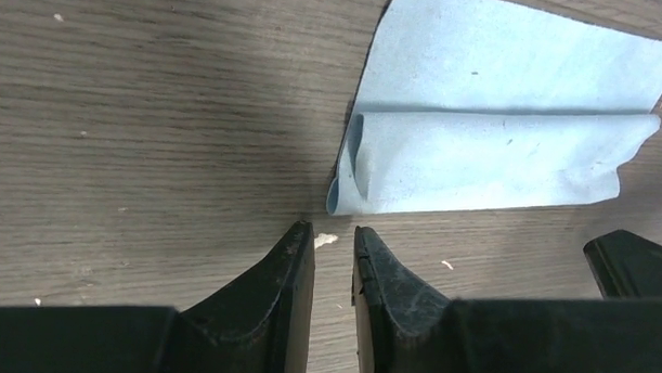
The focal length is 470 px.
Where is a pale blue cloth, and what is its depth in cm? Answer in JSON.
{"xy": [509, 92], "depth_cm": 15.2}
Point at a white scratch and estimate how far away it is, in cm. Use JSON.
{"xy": [324, 239], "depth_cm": 15.7}
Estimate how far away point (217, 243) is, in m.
0.140
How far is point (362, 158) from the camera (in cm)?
13.9
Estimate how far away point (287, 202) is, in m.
0.141
